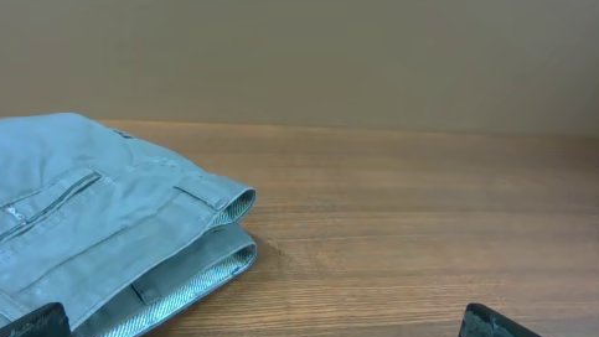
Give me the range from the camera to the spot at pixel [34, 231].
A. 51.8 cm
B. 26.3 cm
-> B
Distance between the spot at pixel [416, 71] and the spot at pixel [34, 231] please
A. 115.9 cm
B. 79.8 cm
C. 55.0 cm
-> C
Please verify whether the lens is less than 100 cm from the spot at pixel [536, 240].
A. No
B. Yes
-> B
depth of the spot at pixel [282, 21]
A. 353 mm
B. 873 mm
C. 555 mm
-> C
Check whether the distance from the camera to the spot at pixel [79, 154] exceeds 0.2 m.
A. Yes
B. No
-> A
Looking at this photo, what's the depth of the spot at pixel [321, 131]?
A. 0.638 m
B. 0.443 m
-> A
